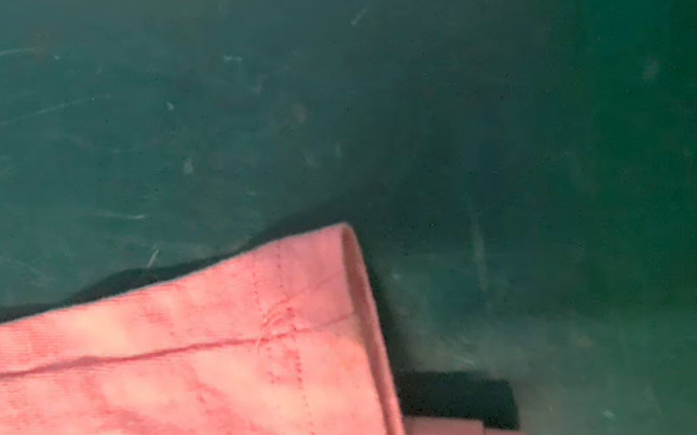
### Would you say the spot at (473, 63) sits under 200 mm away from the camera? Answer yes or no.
yes

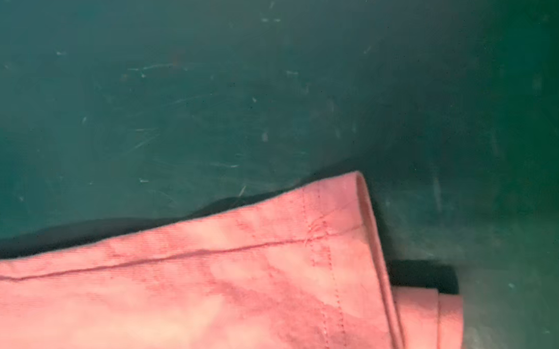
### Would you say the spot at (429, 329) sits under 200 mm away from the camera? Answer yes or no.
yes

